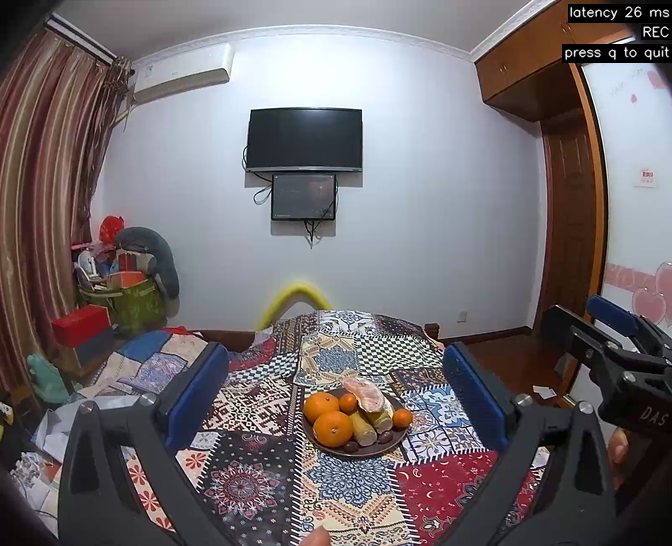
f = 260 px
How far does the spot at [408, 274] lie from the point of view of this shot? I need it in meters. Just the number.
1.7
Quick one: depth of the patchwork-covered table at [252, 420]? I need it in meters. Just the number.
0.4
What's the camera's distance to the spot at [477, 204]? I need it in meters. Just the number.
1.7
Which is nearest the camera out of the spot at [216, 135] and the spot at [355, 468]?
spot at [355, 468]
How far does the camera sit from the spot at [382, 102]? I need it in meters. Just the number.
1.5
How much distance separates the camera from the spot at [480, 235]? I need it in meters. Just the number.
1.7
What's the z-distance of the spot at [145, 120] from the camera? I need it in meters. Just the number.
1.3
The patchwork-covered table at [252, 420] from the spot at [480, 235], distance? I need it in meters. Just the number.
1.9
